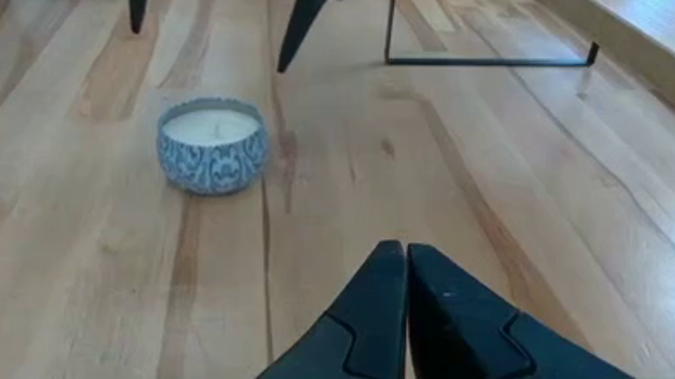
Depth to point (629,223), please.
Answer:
Approx. 12.9 inches.
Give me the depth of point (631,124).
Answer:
Approx. 16.9 inches.
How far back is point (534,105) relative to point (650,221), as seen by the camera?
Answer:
Approx. 4.4 inches.
